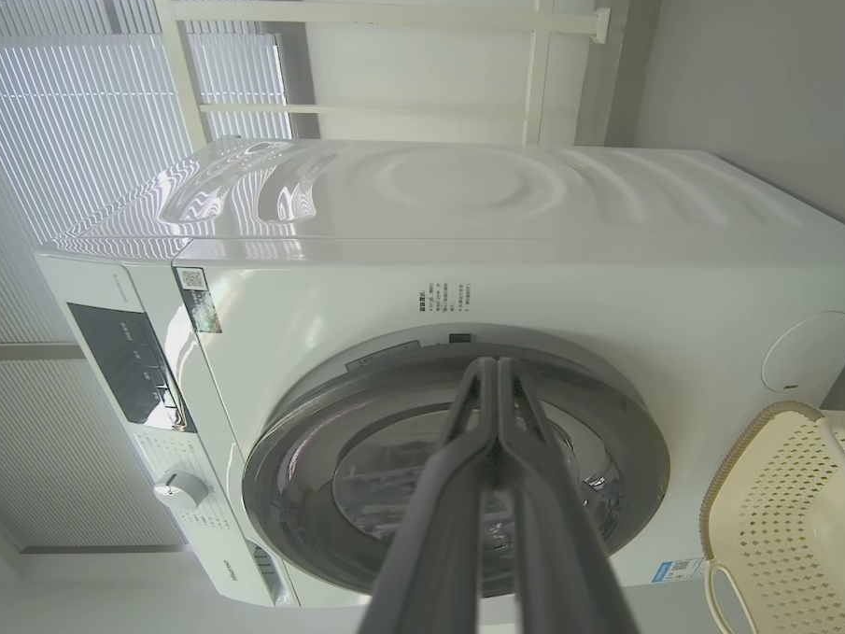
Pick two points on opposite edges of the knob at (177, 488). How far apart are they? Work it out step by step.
Real size ≈ 5.6 cm
Edges: (160, 478), (199, 503)
Size in pixels = √((199 - 160)² + (503 - 478)²) = 46 px
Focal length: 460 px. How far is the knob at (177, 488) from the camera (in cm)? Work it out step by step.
Depth = focal length · real size / size in pixels = 460 · 5.6 / 46 = 56.0 cm
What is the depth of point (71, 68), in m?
1.123
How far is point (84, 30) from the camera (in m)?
1.086
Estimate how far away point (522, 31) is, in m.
1.113
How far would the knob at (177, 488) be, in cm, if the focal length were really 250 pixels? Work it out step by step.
Depth = focal length · real size / size in pixels = 250 · 5.6 / 46 = 30.4 cm
